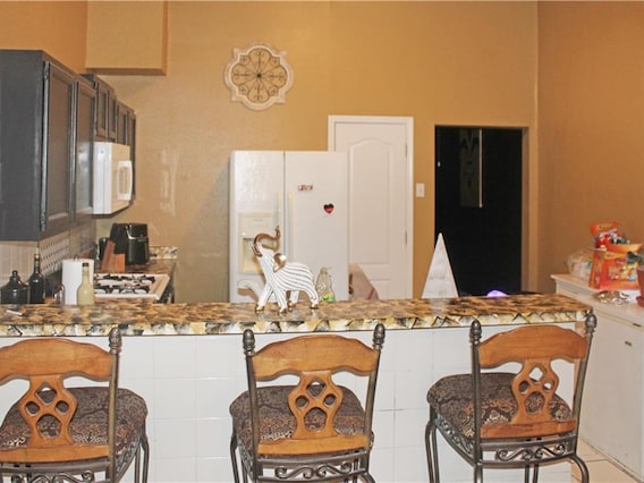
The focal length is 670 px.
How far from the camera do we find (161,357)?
234 centimetres

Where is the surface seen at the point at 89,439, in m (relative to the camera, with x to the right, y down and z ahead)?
(-0.65, 0.55, 1.87)

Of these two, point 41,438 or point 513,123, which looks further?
point 513,123

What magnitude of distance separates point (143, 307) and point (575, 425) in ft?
4.97

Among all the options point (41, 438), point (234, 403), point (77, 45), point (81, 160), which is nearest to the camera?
point (41, 438)

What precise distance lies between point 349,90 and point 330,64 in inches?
10.8

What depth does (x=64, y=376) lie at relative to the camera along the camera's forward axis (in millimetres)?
1800

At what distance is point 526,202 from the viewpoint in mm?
6146

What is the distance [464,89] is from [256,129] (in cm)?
187

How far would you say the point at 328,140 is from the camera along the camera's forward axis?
5.72 meters

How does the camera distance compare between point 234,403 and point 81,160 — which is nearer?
point 234,403

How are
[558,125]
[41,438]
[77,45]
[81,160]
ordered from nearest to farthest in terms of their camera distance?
1. [41,438]
2. [81,160]
3. [77,45]
4. [558,125]

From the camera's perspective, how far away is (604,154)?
485 centimetres

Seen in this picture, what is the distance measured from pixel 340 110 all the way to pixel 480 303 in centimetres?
351

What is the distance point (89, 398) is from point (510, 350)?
1291mm

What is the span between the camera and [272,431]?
1933mm

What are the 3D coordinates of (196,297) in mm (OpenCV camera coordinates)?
(-1043, 467, 5595)

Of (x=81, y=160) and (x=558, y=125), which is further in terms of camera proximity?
(x=558, y=125)

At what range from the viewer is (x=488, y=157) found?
21.1 feet

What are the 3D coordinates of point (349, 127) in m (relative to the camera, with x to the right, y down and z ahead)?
(0.24, -0.98, 5.78)

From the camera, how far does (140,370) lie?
91.9 inches

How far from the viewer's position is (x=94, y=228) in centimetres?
541

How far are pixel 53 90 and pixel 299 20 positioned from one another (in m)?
3.25
